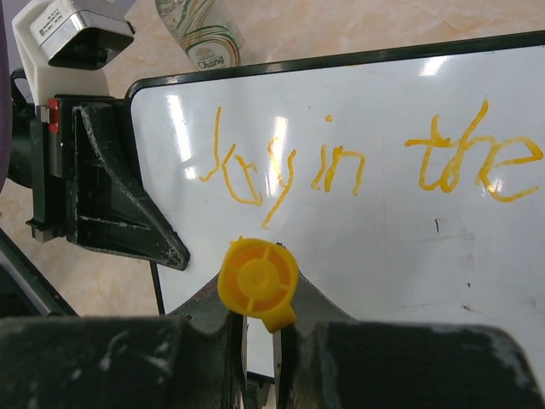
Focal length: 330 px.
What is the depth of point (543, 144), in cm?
14.1
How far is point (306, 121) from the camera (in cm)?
17.7
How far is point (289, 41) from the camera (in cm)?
41.7
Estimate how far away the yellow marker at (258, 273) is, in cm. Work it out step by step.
Physical size ≈ 1.7 cm
Edges: (256, 317), (260, 240)
Apparent size = √((260 - 256)² + (317 - 240)²) = 77 px
Distance from the camera = focal length · physical size / apparent size = 330 · 1.7 / 77 = 7.3 cm
